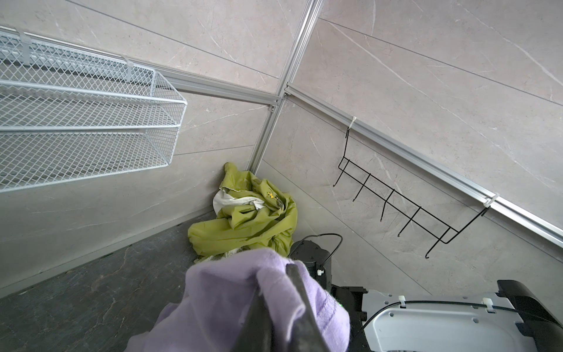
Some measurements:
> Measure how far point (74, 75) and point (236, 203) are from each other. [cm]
44.8 cm
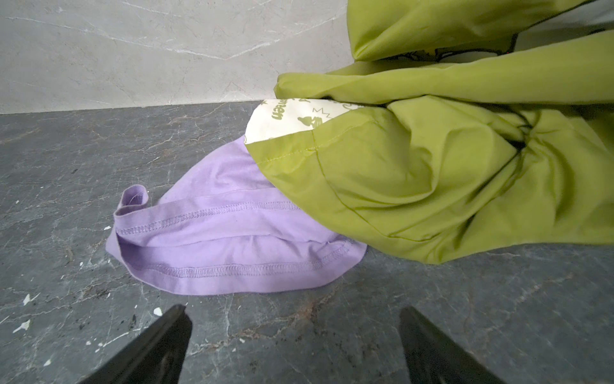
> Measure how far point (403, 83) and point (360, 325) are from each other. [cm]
17.7 cm
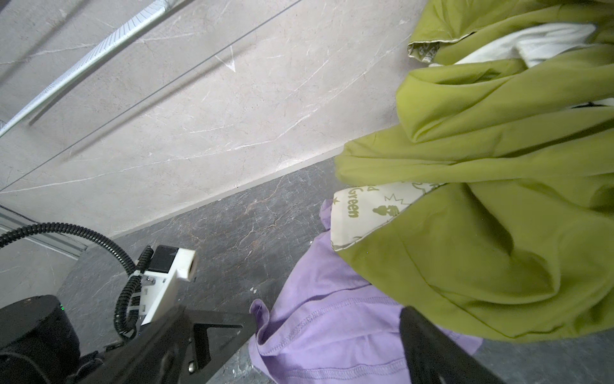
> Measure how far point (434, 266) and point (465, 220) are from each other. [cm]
4.8 cm
